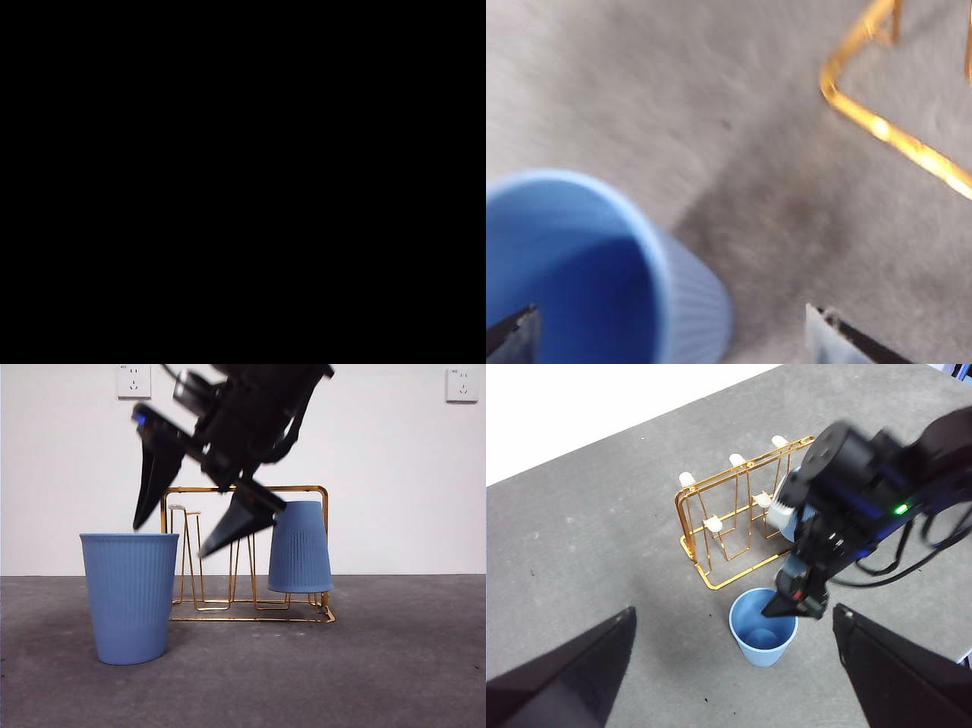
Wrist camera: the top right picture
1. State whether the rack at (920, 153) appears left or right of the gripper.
Right.
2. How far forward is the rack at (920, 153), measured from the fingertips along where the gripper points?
99 mm.
